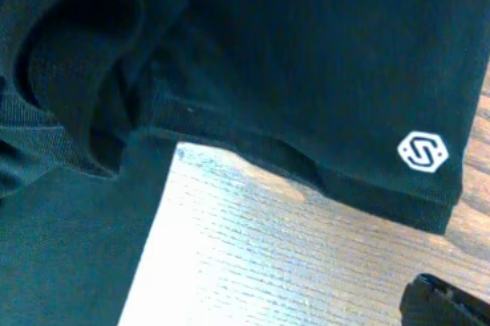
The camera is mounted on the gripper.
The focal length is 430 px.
Determine the lateral and vertical displacement of the end effector required to align it with the black garment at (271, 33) in the tool frame.
Right: 2.9 cm, up: 3.8 cm.
How far are the gripper fingertips from the logo?
13.2 cm.
Tool tip moves 6.4 cm along its heading. Still short of the black garment afterwards?
Yep.
